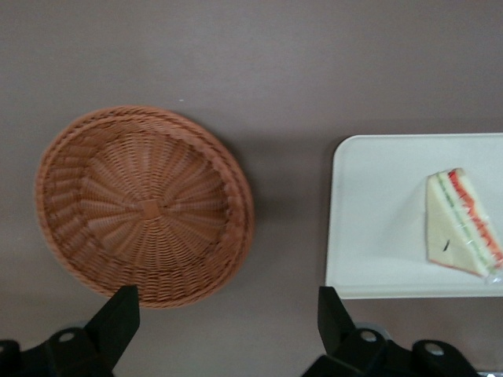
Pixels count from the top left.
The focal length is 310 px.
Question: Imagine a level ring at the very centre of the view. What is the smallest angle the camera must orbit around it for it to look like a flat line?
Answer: 73 deg

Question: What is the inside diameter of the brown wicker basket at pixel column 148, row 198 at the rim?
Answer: 272mm

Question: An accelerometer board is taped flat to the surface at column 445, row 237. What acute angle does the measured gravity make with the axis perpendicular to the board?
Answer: 88 deg

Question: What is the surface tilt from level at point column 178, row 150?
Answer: 3 deg

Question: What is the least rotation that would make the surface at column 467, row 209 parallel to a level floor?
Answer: 48 deg

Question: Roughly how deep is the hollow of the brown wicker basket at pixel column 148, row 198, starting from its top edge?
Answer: 45mm

